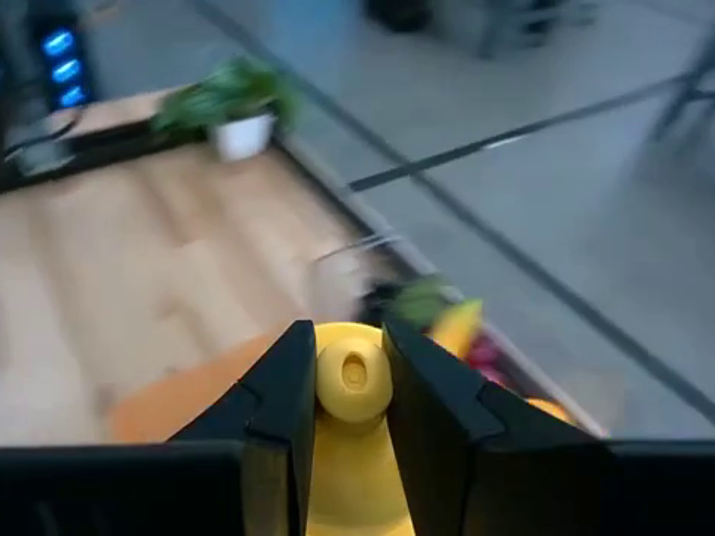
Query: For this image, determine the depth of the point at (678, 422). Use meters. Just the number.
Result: 1.56
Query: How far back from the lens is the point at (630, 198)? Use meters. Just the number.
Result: 2.38
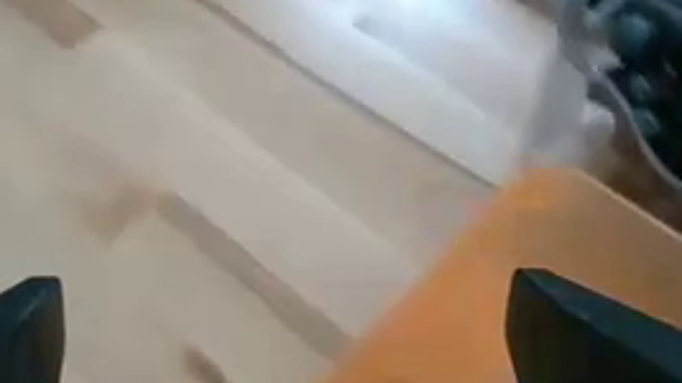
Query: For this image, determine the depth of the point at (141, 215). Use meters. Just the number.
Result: 0.34
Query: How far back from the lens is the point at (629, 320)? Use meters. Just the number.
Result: 0.10
